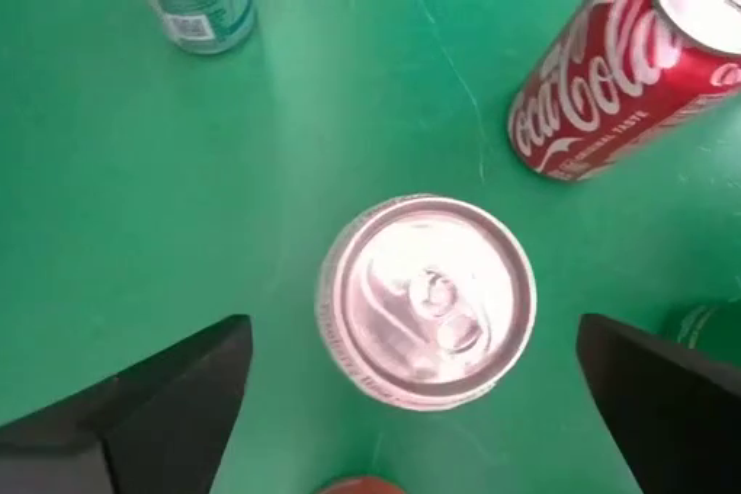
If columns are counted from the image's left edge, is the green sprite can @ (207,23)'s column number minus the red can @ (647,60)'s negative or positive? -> negative
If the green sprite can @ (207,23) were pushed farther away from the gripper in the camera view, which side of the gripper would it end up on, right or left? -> left
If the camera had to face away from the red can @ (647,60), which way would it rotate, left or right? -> left
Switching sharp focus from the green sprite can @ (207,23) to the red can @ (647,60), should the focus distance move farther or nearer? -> nearer
